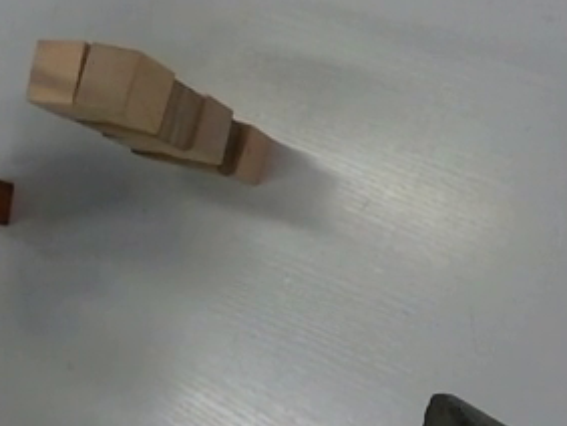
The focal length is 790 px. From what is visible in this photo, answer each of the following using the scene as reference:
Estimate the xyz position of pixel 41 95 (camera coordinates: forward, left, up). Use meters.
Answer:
(0.370, 0.113, 0.055)

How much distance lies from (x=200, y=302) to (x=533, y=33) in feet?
0.76

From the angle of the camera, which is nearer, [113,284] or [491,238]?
[491,238]

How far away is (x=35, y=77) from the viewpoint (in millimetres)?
374

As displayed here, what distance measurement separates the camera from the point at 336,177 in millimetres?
451

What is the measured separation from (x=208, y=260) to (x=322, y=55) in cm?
13.5

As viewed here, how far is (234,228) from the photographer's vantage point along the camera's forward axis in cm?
47.0

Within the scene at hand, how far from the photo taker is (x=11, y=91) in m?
0.56

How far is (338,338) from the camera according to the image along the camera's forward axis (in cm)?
43.4

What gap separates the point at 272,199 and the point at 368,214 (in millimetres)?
59

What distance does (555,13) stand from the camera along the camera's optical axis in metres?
0.42

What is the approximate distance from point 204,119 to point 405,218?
0.391 ft

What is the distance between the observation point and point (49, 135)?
1.759ft

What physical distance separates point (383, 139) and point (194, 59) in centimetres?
13.5

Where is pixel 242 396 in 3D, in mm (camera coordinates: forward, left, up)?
(451, 24, -107)

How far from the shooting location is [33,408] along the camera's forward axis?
50.6 cm

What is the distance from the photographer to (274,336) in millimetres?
449

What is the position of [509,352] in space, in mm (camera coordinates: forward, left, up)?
(399, -113, -70)

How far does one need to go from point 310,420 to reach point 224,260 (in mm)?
107
